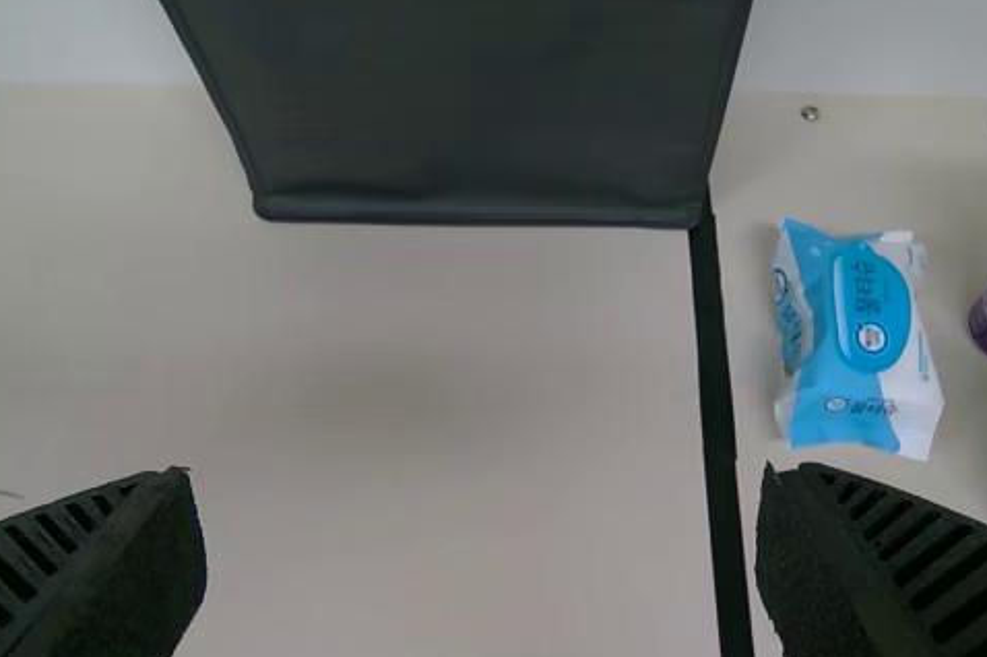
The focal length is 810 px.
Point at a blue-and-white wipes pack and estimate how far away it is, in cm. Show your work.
Position in the image: (860, 385)
Opposite edges: (856, 239), (859, 444)
Span in the image = √((859 - 856)² + (444 - 239)²) = 205 px
Actual span ≈ 12.0 cm
Depth = focal length · actual span / span in the image = 810 · 12.0 / 205 = 47.4 cm
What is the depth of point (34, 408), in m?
0.484
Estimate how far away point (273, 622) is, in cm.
43.1
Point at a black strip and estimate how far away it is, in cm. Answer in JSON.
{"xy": [709, 304], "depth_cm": 51.9}
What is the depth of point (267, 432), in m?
0.478
